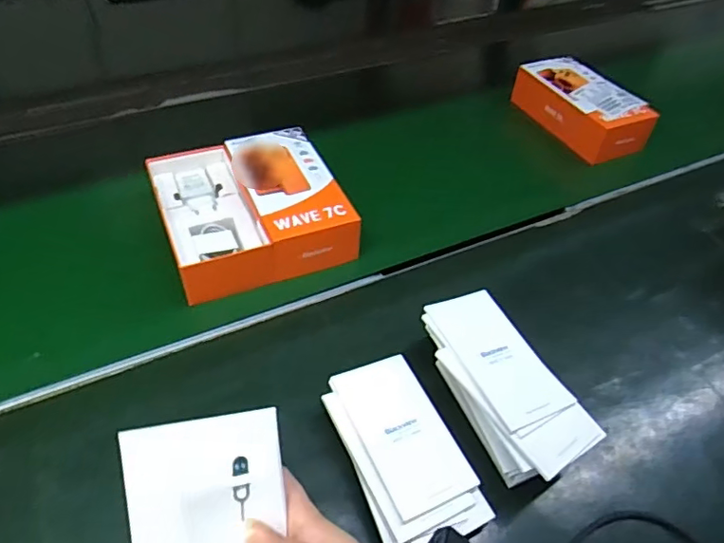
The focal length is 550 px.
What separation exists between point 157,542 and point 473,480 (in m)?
0.22

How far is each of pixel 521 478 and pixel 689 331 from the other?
0.24 metres

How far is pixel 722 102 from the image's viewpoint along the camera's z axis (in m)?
0.95

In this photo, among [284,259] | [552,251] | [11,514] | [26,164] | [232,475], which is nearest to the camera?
[232,475]

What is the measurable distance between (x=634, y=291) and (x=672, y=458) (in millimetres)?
171

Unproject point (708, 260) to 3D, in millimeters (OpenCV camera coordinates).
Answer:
(377, -12, 599)

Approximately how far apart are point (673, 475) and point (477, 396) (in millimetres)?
190

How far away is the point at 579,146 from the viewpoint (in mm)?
717

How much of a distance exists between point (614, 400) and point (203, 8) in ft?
4.12

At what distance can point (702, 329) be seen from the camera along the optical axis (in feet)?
1.75

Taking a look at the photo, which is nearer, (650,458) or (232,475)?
(232,475)

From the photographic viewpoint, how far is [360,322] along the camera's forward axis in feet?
1.69

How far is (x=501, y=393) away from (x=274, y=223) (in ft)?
0.85

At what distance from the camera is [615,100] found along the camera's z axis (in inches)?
27.98

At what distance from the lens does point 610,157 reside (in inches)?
27.82

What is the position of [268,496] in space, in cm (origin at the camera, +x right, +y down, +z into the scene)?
(-5.0, 12.0, 29.4)

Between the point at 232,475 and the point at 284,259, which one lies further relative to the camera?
the point at 284,259

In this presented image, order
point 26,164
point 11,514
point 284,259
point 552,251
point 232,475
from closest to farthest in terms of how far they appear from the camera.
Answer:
point 232,475
point 11,514
point 284,259
point 552,251
point 26,164

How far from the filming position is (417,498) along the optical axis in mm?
383

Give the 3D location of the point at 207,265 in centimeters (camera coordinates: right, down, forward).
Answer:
(-14.3, -0.6, 50.9)

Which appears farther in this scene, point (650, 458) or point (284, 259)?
point (284, 259)

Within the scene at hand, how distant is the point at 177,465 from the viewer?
0.28 m

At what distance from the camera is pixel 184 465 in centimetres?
28.1
